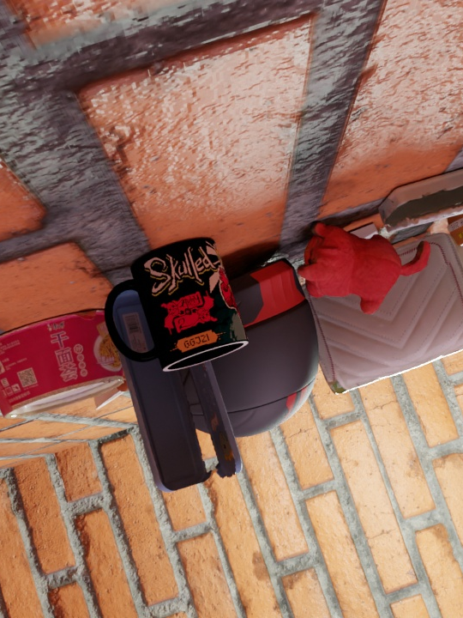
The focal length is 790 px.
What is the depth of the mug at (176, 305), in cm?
70.9
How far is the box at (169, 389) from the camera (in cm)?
77.1
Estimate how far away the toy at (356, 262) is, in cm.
79.5
